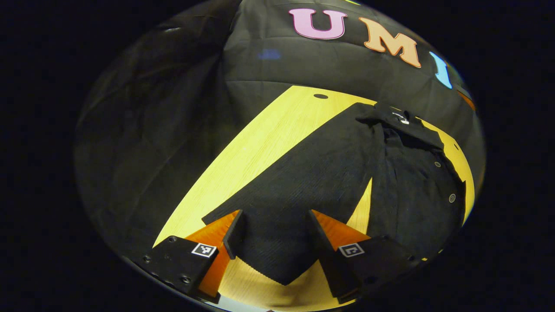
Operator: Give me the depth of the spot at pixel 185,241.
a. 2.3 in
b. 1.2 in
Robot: a
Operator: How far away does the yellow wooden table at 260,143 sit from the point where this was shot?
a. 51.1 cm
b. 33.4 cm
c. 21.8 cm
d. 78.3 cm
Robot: c
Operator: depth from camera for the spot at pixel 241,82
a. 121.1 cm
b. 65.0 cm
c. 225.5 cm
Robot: b
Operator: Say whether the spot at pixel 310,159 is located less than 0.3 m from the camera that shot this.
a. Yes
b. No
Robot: a
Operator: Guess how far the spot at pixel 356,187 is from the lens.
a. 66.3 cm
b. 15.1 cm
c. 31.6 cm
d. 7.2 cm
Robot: b
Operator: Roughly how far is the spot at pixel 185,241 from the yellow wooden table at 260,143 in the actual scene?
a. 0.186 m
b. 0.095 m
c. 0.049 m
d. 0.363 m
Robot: a
